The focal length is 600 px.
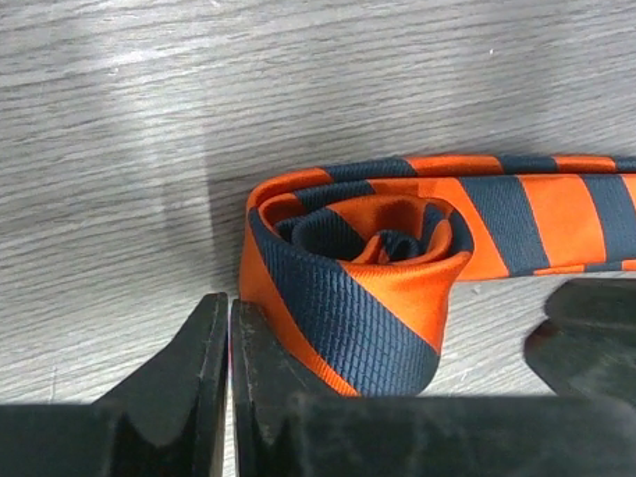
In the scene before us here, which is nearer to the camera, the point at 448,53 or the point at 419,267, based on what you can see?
the point at 419,267

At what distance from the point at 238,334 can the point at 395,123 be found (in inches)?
3.46

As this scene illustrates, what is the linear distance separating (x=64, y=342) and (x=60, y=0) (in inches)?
3.26

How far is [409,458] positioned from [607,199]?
8.61 inches

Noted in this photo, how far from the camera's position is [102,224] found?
0.140 m

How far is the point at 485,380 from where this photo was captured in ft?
0.842

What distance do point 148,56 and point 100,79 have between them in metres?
0.012

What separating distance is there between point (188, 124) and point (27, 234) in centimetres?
4.6

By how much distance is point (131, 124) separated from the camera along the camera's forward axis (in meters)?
0.134

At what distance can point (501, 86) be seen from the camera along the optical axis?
193 mm

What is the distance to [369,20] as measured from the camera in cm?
15.8

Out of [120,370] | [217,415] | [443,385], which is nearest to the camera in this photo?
[217,415]

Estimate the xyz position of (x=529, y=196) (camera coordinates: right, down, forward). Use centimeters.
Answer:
(6.7, -1.4, 20.5)

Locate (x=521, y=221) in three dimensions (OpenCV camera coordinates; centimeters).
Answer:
(6.5, -0.5, 20.6)

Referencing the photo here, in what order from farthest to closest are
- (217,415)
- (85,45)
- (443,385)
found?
(443,385)
(85,45)
(217,415)

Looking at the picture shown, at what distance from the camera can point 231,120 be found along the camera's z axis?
0.485ft

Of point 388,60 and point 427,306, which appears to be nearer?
point 427,306

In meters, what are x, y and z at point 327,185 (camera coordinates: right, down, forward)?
(0.002, -0.014, 0.167)

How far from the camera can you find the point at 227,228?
0.160 meters

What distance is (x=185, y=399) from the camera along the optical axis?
0.081 metres

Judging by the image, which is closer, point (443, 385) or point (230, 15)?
point (230, 15)

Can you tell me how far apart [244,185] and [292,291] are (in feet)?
0.125

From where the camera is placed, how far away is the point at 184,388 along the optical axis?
85mm
